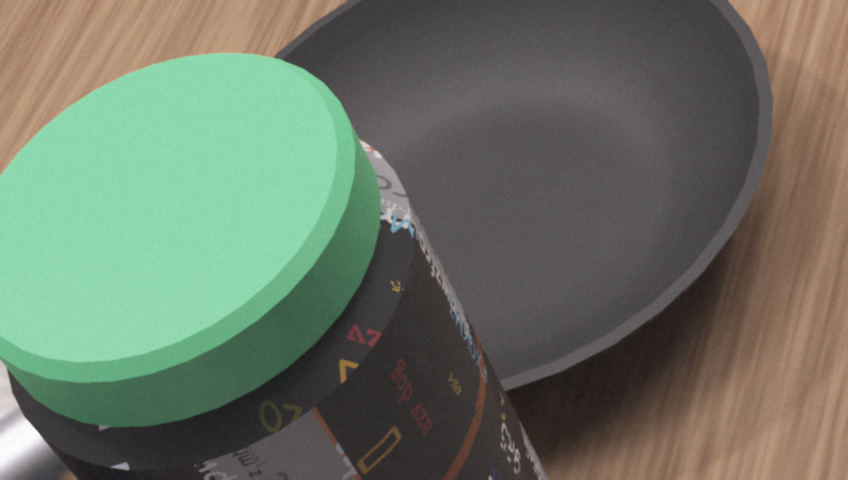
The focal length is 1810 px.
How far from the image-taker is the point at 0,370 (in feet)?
1.39

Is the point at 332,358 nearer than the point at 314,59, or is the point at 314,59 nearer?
the point at 332,358

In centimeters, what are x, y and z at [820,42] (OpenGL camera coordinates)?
(9.6, 4.8, -43.7)

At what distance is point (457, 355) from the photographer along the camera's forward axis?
0.28 m

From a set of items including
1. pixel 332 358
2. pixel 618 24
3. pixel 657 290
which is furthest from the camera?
pixel 618 24

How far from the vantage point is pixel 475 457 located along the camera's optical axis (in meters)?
0.29

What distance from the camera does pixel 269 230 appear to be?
0.819 feet

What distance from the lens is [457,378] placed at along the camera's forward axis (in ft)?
0.92

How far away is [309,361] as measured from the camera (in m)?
0.25

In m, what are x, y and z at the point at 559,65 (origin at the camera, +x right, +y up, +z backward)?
(0.034, 0.043, -0.449)

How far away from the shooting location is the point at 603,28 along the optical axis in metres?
0.44

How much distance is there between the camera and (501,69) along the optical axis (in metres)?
0.45

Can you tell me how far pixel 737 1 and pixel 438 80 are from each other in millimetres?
78

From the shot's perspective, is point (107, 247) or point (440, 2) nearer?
point (107, 247)

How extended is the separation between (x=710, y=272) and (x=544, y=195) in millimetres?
47

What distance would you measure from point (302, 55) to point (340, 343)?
0.21m

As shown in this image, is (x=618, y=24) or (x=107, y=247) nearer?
(x=107, y=247)

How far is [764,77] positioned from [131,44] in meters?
0.20

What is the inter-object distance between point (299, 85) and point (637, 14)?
0.19 metres

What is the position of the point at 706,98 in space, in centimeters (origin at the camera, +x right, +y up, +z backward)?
(6.5, 3.3, -41.6)

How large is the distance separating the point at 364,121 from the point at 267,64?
18.3 cm

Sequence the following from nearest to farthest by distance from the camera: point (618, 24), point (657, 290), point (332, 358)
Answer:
point (332, 358), point (657, 290), point (618, 24)

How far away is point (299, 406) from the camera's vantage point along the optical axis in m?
0.25
